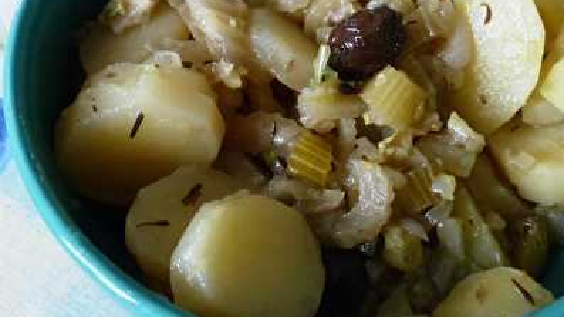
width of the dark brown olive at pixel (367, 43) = 1.5 cm
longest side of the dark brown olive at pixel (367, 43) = 2.2 cm
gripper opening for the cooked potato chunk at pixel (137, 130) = 4.2 cm
